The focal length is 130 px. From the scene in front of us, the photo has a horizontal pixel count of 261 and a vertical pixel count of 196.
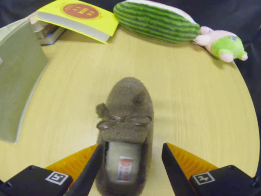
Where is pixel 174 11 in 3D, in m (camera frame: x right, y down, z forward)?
(0.125, -0.284, 0.262)

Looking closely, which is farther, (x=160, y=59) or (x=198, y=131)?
(x=160, y=59)

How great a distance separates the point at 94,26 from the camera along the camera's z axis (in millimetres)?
304

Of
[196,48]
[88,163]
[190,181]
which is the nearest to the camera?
[190,181]

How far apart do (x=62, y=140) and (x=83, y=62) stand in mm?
227

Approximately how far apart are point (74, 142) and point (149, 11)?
15.99 inches

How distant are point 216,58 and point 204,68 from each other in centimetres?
12.7

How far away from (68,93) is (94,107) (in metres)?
0.07

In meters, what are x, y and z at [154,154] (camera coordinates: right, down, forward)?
(0.042, 0.116, 0.203)

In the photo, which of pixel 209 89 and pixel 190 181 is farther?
pixel 209 89

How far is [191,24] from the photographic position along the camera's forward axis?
0.949 feet

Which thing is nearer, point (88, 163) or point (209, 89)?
point (88, 163)

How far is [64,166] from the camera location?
8.6 centimetres

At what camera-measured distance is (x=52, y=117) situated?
22.0 centimetres

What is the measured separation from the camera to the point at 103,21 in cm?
33.2

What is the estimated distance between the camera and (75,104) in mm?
241

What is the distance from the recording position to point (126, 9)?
295 millimetres

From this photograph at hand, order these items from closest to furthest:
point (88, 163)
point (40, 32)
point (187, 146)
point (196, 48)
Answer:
point (88, 163), point (187, 146), point (40, 32), point (196, 48)

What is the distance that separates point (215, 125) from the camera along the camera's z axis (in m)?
0.24

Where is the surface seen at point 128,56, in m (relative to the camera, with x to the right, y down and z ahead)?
(-0.004, -0.129, 0.332)

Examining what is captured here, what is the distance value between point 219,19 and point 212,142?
0.73 m

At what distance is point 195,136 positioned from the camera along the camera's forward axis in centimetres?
22.5

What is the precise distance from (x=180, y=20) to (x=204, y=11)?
15.68 inches
